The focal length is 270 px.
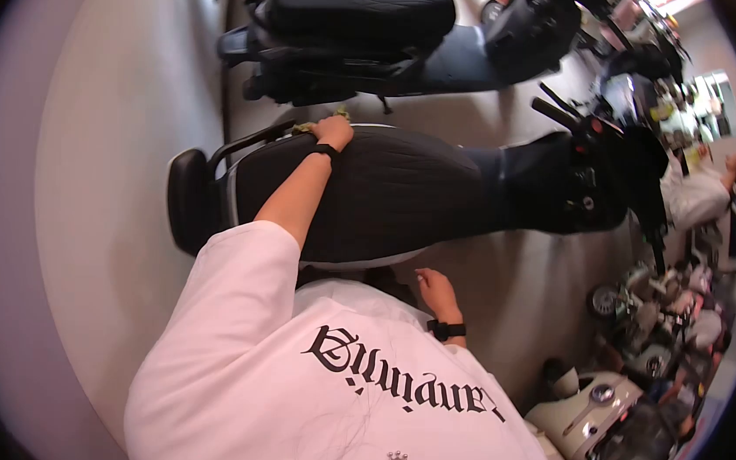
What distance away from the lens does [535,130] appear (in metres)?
1.453

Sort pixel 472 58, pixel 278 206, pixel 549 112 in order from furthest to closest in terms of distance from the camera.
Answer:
pixel 472 58 → pixel 549 112 → pixel 278 206

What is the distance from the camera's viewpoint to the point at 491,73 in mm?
1194

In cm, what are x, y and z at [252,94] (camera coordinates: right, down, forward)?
(-52.3, -61.2, 102.9)

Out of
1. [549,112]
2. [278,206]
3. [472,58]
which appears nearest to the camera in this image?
[278,206]

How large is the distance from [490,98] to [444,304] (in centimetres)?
147.0

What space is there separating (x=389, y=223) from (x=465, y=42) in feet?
3.492

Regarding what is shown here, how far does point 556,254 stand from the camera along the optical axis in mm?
1561

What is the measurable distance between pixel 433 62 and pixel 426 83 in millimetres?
106

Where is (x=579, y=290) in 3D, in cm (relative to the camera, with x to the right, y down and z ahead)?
(162.0, 48.4, 155.4)

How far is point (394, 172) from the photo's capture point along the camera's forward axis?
659 mm

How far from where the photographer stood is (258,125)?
139.1cm

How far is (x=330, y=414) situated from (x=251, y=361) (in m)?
0.067

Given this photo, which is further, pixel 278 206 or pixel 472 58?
pixel 472 58

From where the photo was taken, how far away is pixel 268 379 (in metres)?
0.155

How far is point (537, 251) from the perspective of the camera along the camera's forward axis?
1.538 meters

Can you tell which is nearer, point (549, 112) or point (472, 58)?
point (549, 112)

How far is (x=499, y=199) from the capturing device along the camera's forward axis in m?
1.095

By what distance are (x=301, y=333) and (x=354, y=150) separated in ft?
1.652

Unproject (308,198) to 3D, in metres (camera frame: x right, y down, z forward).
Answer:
(-0.086, -0.046, 0.384)

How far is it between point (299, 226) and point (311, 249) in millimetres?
336

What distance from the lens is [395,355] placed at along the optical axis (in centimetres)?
26.2
